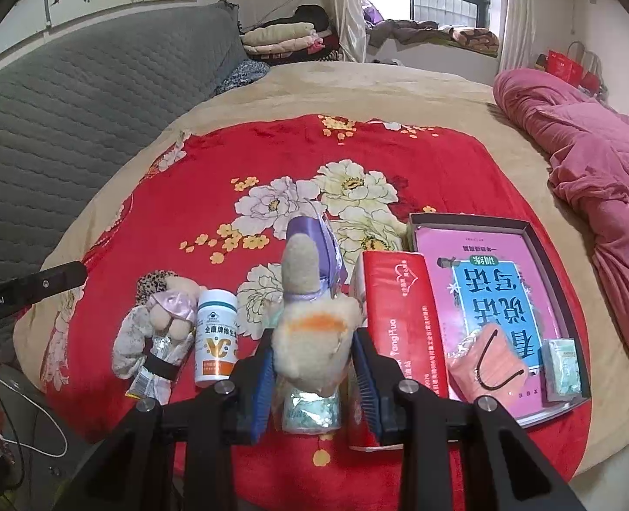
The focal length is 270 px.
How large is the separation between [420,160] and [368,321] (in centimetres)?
43.4

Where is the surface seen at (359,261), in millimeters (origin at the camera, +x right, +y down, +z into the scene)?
(43, 5, 253)

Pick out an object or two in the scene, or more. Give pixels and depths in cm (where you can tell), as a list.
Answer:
- pink mask (488, 365): 22.4 cm
- grey padded headboard (59, 128)
- cream plush toy (314, 337): 10.7 cm
- red floral blanket (277, 167): 52.6 cm
- red tissue pack (403, 333): 20.0 cm
- small pink-bowed plush (168, 315): 25.4 cm

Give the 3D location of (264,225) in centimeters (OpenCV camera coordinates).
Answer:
(-8.0, -4.7, 41.9)

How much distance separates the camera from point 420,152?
1.730 feet

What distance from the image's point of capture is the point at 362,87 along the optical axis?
3.116 feet

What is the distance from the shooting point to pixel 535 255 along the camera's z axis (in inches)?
12.61

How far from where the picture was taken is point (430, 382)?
173 mm

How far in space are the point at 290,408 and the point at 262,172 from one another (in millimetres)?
442

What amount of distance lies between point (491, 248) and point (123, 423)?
445 mm

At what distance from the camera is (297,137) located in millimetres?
589

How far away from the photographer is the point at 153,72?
0.736m

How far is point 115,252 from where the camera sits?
16.08 inches

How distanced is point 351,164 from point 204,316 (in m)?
0.391

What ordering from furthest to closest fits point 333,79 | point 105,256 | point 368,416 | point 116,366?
point 333,79 → point 105,256 → point 116,366 → point 368,416

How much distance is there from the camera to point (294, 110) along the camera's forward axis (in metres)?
0.761

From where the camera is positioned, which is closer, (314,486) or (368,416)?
(368,416)

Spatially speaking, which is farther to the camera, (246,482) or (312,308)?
(246,482)
